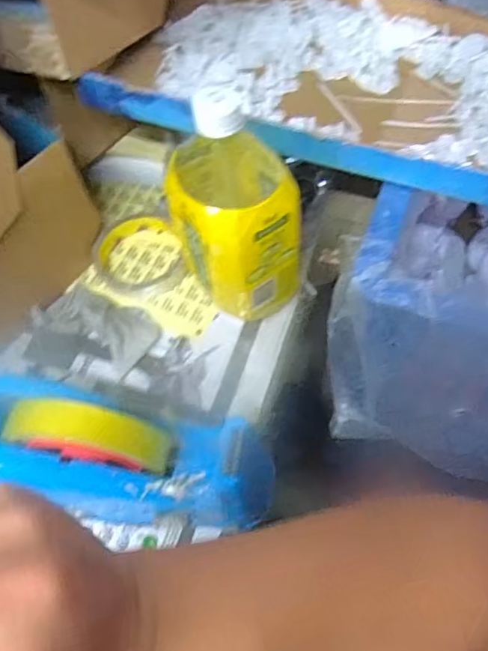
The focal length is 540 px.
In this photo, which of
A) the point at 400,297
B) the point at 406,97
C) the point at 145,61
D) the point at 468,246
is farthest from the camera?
the point at 468,246

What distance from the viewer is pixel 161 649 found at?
185mm

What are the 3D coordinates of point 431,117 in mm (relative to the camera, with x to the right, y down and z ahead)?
(160, -178, 453)

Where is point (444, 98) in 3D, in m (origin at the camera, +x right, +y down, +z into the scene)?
(0.177, -0.199, 0.465)

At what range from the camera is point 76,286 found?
0.53 metres

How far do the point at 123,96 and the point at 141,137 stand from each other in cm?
13.9

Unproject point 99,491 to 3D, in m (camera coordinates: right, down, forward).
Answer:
(-0.093, 0.108, 0.361)

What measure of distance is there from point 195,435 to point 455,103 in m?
0.35

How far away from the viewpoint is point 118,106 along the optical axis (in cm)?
46.2

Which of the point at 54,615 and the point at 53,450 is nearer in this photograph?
the point at 54,615

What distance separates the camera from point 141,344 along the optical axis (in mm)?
487

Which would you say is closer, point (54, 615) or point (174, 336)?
point (54, 615)

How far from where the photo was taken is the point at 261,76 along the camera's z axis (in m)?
0.48

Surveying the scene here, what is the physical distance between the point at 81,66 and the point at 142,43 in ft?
0.27

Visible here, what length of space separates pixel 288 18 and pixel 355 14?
0.06m

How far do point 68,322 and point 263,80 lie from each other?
0.27 m

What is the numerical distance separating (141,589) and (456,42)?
0.52m

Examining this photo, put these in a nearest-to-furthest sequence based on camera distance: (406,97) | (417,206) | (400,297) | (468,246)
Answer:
(400,297) → (406,97) → (417,206) → (468,246)

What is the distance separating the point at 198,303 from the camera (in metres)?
0.51

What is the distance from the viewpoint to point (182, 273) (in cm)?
52.1

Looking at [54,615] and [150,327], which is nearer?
[54,615]

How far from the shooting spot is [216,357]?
0.48m

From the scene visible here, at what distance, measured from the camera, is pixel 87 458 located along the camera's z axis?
1.160 feet
